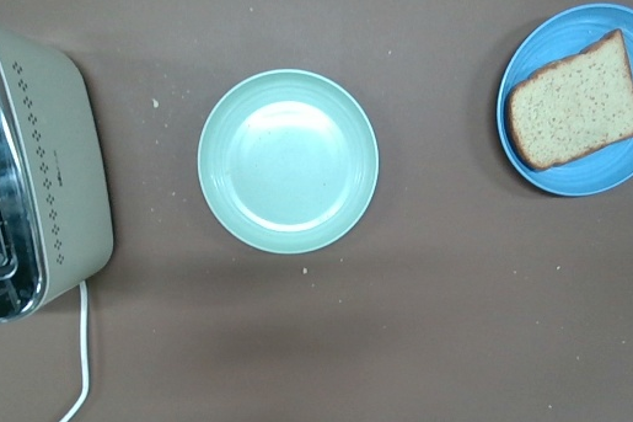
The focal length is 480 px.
I need the width of the slice @ (577, 106). Report lengths in centimetres. No need to be exact.
The slice @ (577, 106): about 14 cm.
What is the true 3D distance from the blue plate @ (574, 28) to the slice @ (577, 106), in centimetres? No need to be exact.
They're about 8 cm apart.
